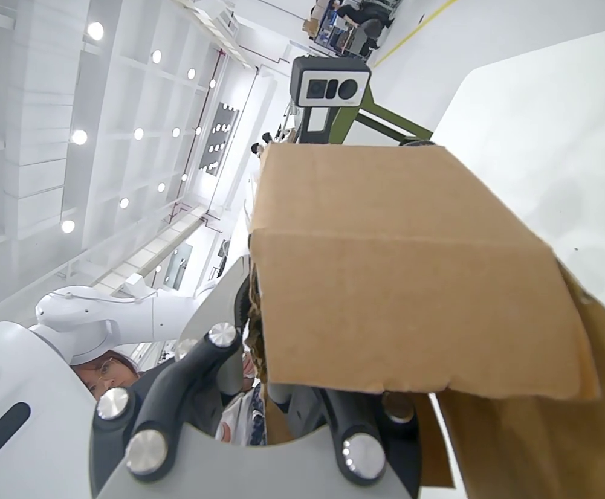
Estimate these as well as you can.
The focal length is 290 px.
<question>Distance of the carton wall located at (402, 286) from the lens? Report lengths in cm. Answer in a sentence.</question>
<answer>The carton wall located at (402, 286) sits about 6.6 cm away.</answer>
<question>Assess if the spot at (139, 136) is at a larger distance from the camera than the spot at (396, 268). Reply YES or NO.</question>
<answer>YES</answer>
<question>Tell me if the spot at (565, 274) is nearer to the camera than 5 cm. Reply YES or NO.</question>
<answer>NO</answer>
